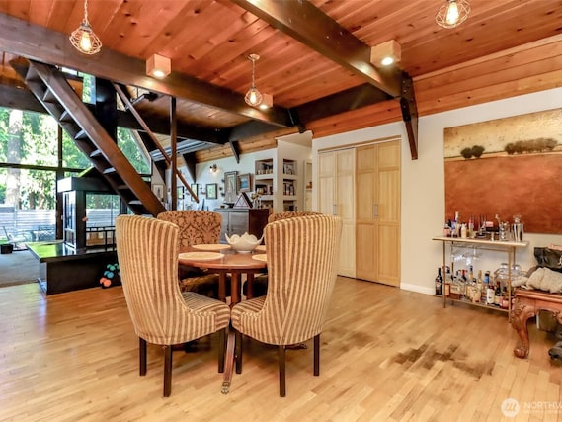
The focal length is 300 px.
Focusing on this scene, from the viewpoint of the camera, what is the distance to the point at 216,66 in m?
3.27

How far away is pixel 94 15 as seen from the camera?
2.36 m

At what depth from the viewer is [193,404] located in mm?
1685

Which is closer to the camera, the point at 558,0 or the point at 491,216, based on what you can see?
the point at 558,0

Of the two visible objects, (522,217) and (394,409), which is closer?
(394,409)

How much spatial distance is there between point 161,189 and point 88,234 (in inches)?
161

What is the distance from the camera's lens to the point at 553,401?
1.75m

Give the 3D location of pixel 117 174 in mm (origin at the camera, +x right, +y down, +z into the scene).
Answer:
(-2254, -501, 4099)

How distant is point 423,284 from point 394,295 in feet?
1.45

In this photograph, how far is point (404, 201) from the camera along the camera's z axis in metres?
4.12

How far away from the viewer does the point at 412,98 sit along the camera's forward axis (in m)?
3.68

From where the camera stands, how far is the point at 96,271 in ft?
13.5

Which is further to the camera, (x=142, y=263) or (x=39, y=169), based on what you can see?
(x=39, y=169)

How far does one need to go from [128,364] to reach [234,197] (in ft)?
16.1

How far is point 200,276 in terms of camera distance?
299 cm

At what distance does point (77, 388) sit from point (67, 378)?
0.59ft

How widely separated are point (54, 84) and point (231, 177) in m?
3.84

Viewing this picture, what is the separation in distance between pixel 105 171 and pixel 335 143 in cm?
344

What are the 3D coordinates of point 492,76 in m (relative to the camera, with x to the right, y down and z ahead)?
(2.23, -1.42, 3.23)

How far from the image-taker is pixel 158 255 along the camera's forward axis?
5.38ft

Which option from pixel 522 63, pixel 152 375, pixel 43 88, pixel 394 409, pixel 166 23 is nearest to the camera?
pixel 394 409

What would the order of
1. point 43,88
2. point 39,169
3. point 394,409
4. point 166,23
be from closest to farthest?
1. point 394,409
2. point 166,23
3. point 43,88
4. point 39,169

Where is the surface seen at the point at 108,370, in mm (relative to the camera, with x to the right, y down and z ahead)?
(-1171, 1077, 2019)
